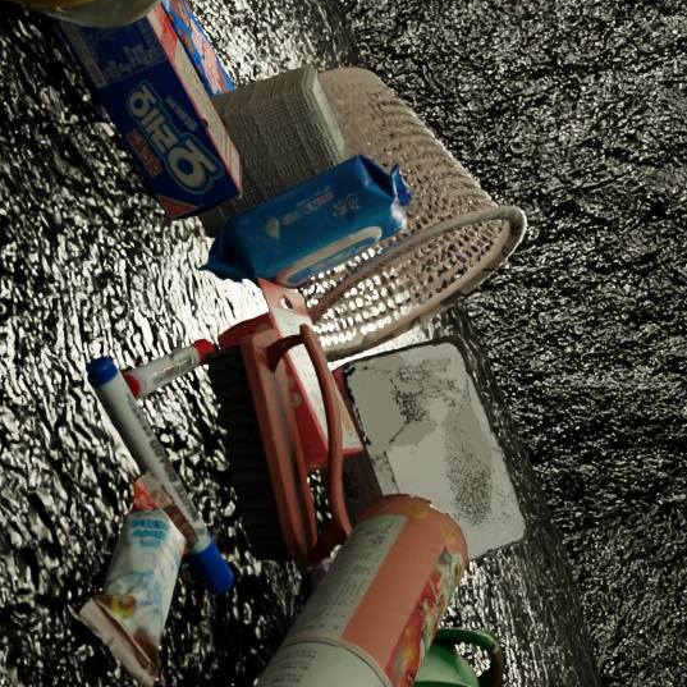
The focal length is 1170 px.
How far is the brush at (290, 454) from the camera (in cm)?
71.1
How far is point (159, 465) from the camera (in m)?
0.583
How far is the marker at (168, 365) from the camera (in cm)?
66.1
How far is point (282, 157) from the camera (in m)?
0.841
